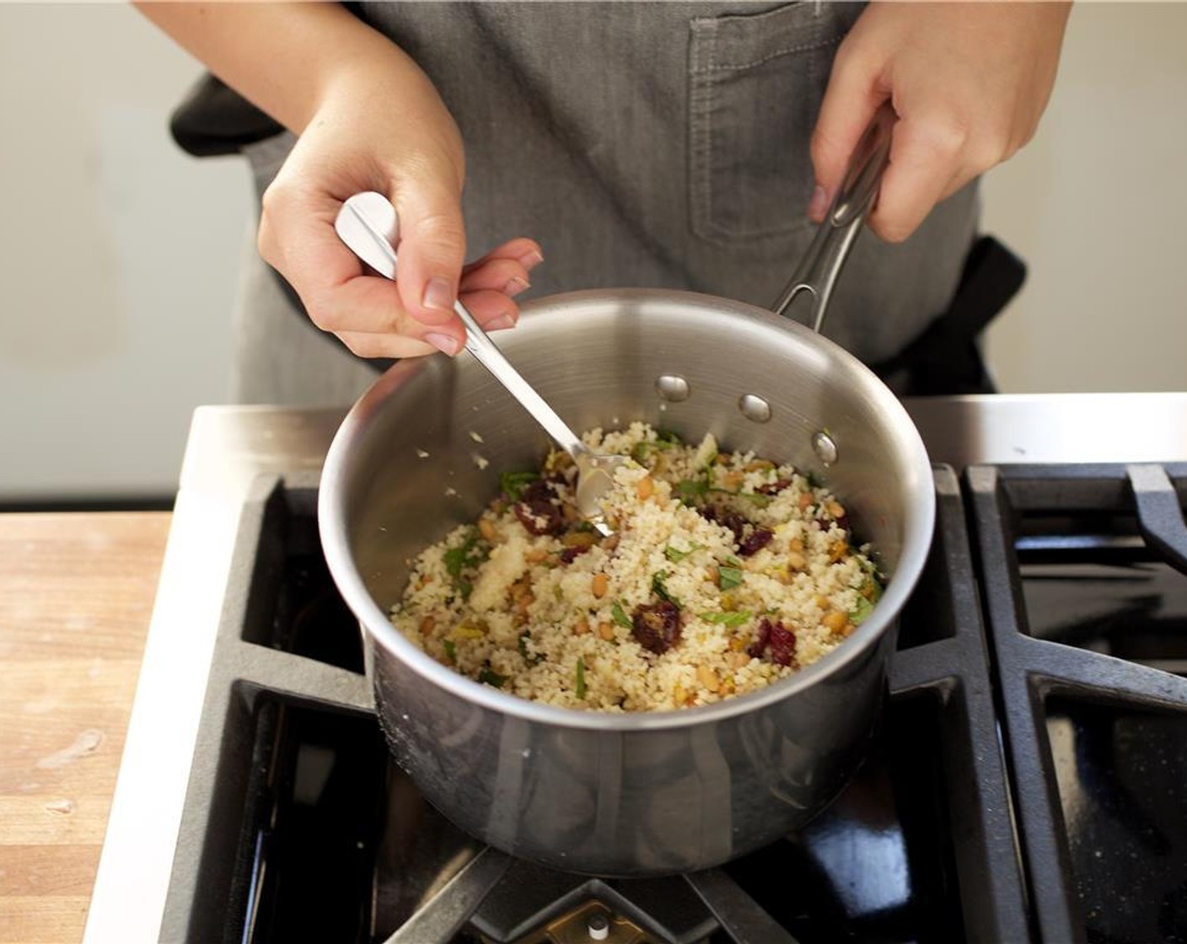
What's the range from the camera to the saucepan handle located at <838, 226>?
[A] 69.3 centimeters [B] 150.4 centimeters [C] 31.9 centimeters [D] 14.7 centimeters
[A] 69.3 centimeters
